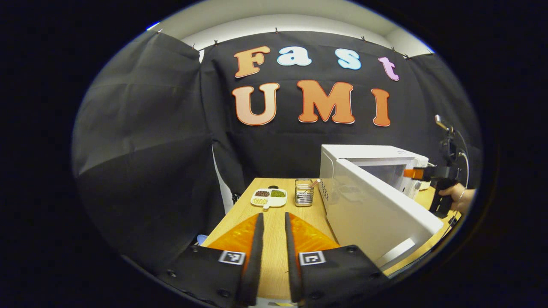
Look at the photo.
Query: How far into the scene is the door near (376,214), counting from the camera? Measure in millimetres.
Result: roughly 163 millimetres
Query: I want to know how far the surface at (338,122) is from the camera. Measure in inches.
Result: roughly 29.5 inches
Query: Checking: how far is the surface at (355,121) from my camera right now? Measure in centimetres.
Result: roughly 72.9 centimetres
